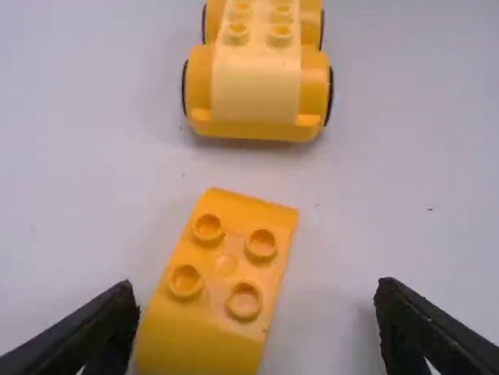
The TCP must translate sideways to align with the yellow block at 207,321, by 0.013 m to the left.
